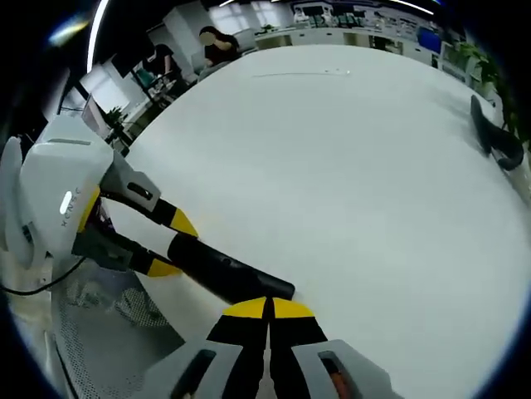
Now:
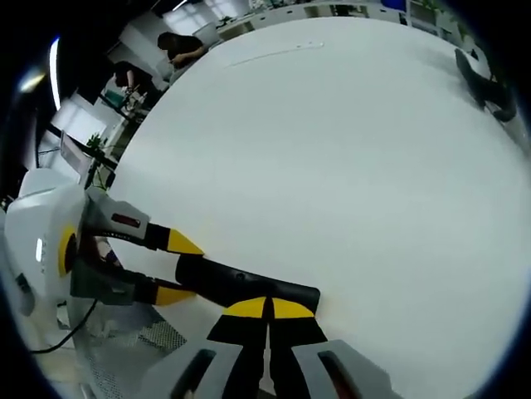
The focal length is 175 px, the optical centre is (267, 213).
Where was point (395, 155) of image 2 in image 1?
[386, 182]
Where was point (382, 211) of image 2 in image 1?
[363, 227]
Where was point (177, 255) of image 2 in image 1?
[175, 233]
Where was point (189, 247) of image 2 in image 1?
[188, 228]
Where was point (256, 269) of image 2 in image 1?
[242, 257]
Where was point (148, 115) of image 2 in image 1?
[173, 104]
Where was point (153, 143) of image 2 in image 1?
[171, 130]
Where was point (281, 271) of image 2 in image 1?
[264, 262]
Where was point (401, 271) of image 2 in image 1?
[373, 283]
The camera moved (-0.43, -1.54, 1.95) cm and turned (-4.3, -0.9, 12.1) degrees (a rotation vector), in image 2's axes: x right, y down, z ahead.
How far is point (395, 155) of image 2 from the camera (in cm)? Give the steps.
In image 1: (386, 182)
Lens distortion: too large to triangulate
Estimated depth ~ 12.9 cm
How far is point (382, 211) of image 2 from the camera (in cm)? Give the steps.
In image 1: (363, 227)
Lens distortion: too large to triangulate
Estimated depth ~ 12.3 cm
